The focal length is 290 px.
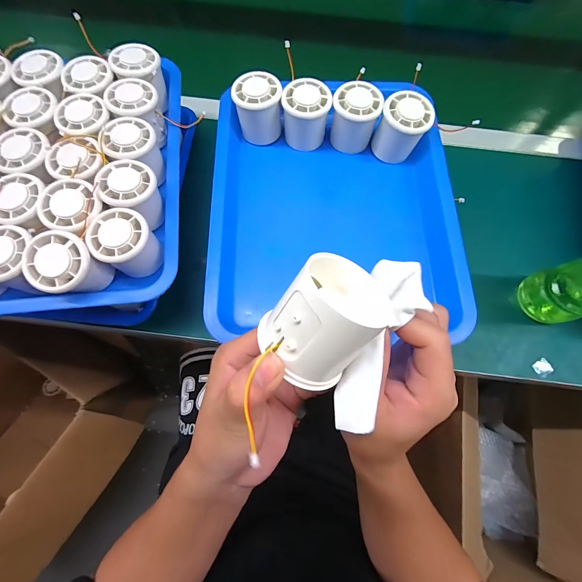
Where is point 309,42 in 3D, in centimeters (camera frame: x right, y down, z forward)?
(6.2, -83.0, 98.0)

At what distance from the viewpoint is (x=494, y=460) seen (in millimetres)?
863

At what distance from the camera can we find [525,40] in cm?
73.3

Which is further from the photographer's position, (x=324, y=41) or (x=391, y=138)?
(x=324, y=41)

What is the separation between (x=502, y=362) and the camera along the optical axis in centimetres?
36.9

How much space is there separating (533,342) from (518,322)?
2.8 cm

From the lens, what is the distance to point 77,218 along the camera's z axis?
11.18 inches

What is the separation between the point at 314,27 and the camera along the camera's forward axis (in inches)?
36.87

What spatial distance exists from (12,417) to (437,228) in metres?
1.34

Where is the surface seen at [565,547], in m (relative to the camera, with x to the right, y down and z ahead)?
(0.597, 0.556, 0.636)

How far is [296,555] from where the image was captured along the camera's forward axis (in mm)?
310

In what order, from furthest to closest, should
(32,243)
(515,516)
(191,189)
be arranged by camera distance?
(515,516)
(191,189)
(32,243)

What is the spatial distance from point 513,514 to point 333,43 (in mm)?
1517

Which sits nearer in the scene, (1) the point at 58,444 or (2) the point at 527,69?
(1) the point at 58,444

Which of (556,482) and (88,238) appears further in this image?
(556,482)

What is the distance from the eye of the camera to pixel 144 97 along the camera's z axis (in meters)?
0.33

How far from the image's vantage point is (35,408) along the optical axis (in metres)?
1.01

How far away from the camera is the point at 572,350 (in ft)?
1.21

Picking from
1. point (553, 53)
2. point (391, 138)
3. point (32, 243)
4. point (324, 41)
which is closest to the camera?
point (32, 243)

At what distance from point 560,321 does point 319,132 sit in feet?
1.24

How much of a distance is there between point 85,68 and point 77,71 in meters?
0.01

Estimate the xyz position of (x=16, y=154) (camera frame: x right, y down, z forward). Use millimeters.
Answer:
(-287, -142, 306)

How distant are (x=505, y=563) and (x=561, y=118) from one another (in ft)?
3.91
